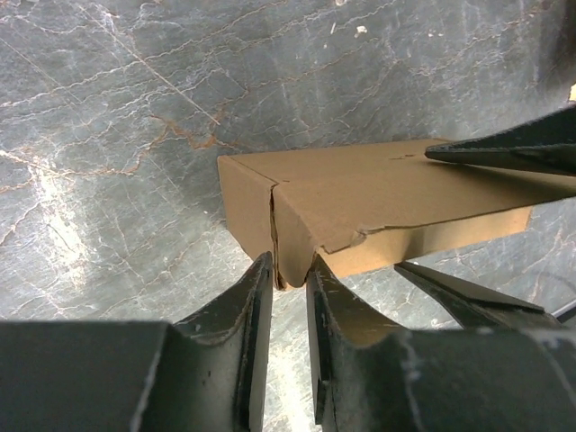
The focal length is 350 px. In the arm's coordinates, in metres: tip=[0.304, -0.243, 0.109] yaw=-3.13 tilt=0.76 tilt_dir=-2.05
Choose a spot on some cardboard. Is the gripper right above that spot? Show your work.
Cardboard: at (371, 206)
Spot straight below the gripper: (288, 262)
Gap right in the picture ≈ 0.029 m
Gap up in the picture ≈ 0.025 m
Picture right, in the arm's axes = (cos(yaw), sin(yaw)) = (cos(-3.13), sin(-3.13)) = (-1.000, -0.012)
Picture up, in the arm's axes = (-sin(yaw), cos(yaw)) = (0.012, -1.000)
Move = gap right · picture right + gap up · picture up = 0.029 · (-1.000, -0.012) + 0.025 · (0.012, -1.000) = (-0.029, -0.025) m
Target = tip + move = (0.304, -0.243) + (-0.029, -0.025) = (0.275, -0.268) m
Length of the move = √((-0.029)² + (-0.025)²) = 0.038 m
Lined up (within 0.02 m)? 0.038 ≥ 0.02, so no
